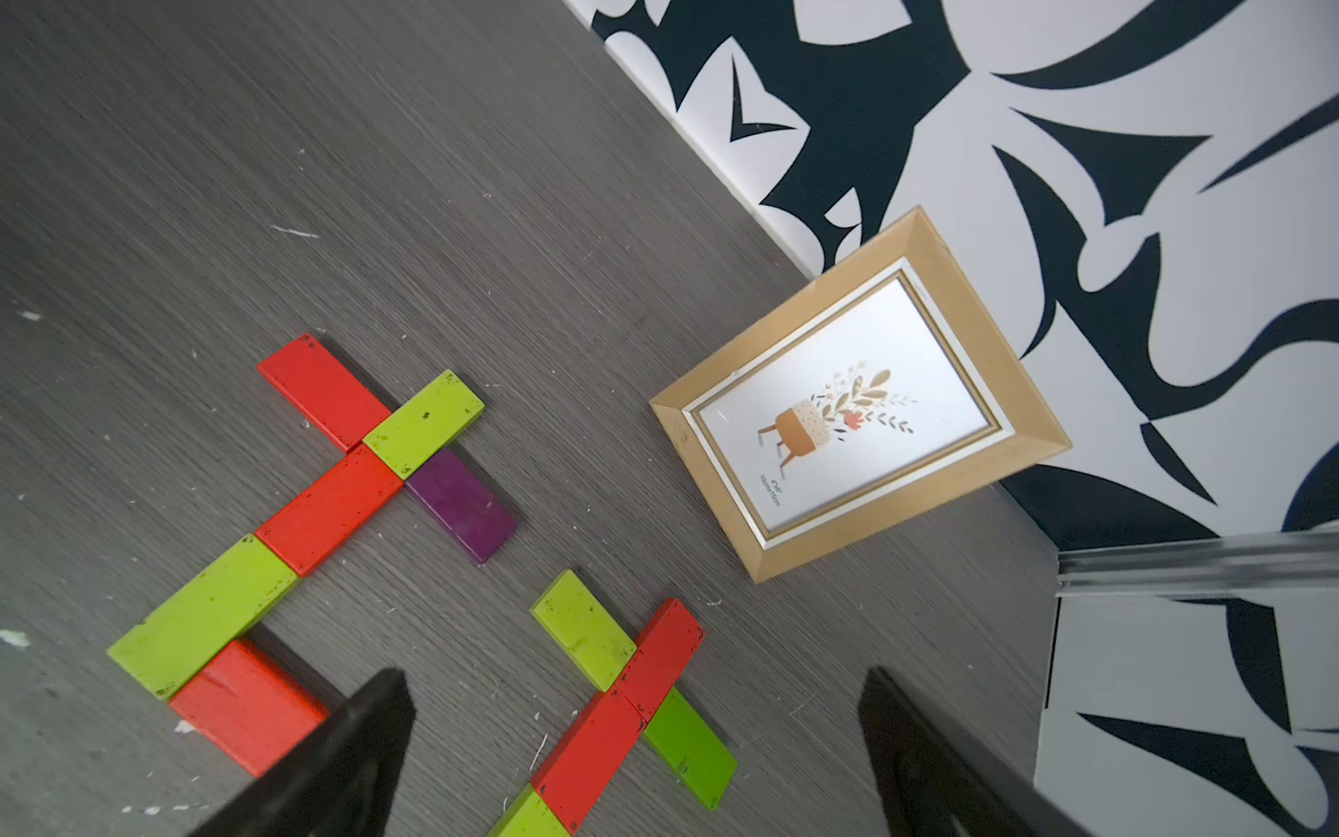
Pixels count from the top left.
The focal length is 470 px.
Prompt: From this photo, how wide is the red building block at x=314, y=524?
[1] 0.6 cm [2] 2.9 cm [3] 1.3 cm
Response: [2]

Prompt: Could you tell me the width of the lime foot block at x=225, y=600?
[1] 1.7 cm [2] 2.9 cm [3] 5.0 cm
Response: [2]

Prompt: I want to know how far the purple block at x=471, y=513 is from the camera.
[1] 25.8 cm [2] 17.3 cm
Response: [1]

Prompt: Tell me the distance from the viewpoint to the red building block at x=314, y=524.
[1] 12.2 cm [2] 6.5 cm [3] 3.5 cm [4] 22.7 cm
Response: [4]

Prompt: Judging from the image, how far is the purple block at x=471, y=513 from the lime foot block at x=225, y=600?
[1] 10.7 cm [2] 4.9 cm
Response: [1]

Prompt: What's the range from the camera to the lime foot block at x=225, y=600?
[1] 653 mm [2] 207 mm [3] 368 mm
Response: [2]

